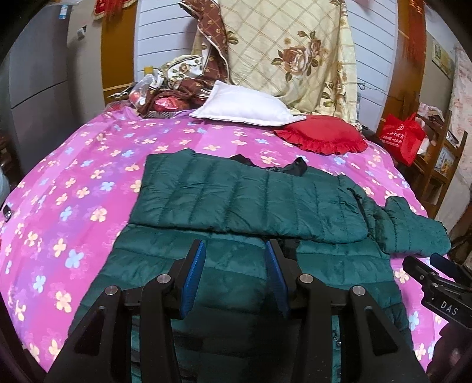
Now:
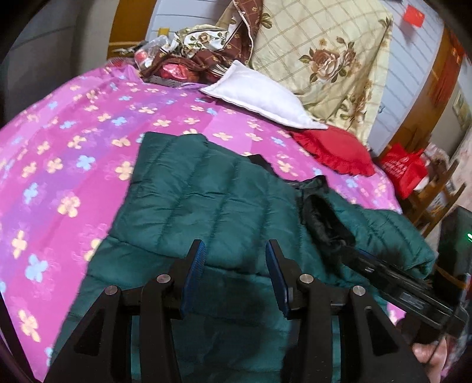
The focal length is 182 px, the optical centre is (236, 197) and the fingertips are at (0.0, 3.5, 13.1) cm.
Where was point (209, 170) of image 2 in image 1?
[193, 170]
